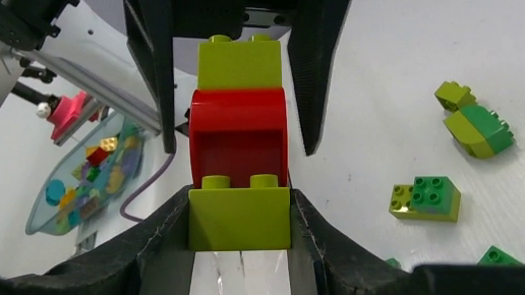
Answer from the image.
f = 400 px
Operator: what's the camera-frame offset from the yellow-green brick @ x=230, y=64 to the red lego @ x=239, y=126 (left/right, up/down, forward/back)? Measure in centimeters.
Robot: 0.4cm right, 2.4cm down and 1.5cm back
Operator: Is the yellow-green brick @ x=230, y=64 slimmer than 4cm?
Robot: yes
